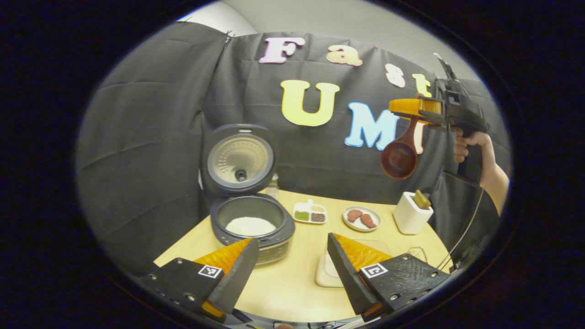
the spot at pixel (406,210) camera depth (meters)	0.517
farther from viewpoint the spot at pixel (327,77) vs the spot at pixel (312,247)	spot at pixel (327,77)
more distant: the spot at pixel (257,62) or the spot at pixel (199,245)	spot at pixel (257,62)
d(the spot at pixel (406,210), the spot at pixel (327,77)) (meters)	0.947
lens-to-spot at pixel (192,149) distance (meters)	0.745
the spot at pixel (331,214) z-depth (meters)	0.677
